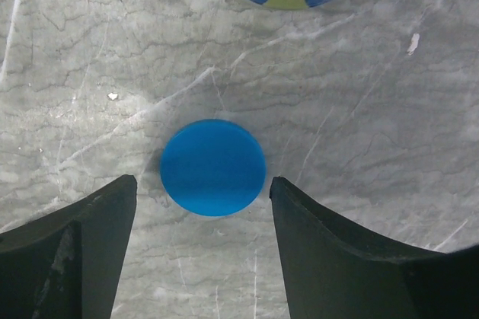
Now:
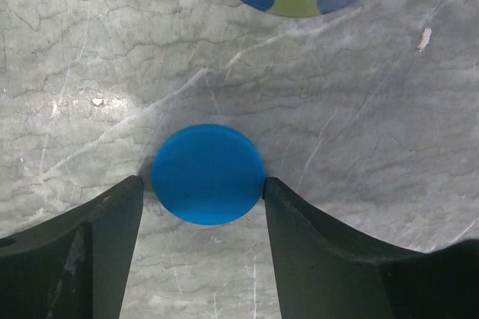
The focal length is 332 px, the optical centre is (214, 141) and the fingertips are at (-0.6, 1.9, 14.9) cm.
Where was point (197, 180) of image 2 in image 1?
[202, 171]
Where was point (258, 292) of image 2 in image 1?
[258, 287]
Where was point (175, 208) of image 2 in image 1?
[182, 199]
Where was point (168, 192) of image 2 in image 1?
[175, 183]
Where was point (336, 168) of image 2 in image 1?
[333, 164]
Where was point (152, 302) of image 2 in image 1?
[156, 294]
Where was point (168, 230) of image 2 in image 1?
[174, 221]
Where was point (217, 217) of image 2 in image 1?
[220, 209]
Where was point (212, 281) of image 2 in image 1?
[214, 274]
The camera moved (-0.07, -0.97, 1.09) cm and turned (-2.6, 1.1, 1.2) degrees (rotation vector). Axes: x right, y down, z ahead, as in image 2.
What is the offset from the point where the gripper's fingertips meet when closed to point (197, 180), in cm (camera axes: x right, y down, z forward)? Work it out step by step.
Match in image 1: (202, 171)
Lens distortion: small
Corrected for the turn = (202, 171) rotated by (2.6, -1.1, -1.2) degrees = (196, 156)
Shift in y = 156 - 180 = -24 px
Pixels from centre = 156 - 141 = 15 px
Depth = (focal length * move down - pixels from centre * move ahead) / shift = (332 * (-0.97) - 15 * 1.09) / (-24) = (-322.04 - 16.35) / (-24) = -338.39 / (-24) = 14.1 cm
Right of the camera = (x - centre x) * depth / focal length = (197 - 214) * 14.1 / 332 = -0.7 cm
Down from the camera = (y - centre y) * depth / focal length = (180 - 141) * 14.1 / 332 = 1.7 cm
From the fingertips = (right, down, depth) - fingertips = (-0.7, 1.7, 14.1) - (-0.6, 1.9, 14.9) = (-0.1, -0.2, -0.8) cm
Would the fingertips close on that exact spot? yes
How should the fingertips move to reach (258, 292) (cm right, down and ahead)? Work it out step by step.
Match in image 1: (258, 287)
Lens distortion: small
Corrected for the turn = (258, 287) rotated by (2.6, -1.1, -1.2) degrees = (254, 268)
Shift in y = 268 - 292 = -24 px
Pixels from centre = 268 - 141 = 127 px
Depth = (focal length * move down - pixels from centre * move ahead) / shift = (332 * (-0.97) - 127 * 1.09) / (-24) = (-322.04 - 138.43) / (-24) = -460.47 / (-24) = 19.2 cm
Right of the camera = (x - centre x) * depth / focal length = (258 - 214) * 19.2 / 332 = 2.5 cm
Down from the camera = (y - centre y) * depth / focal length = (292 - 141) * 19.2 / 332 = 8.7 cm
From the fingertips = (right, down, depth) - fingertips = (2.5, 8.7, 19.2) - (-0.6, 1.9, 14.9) = (3.1, 6.8, 4.3) cm
Would the fingertips close on that exact spot? no
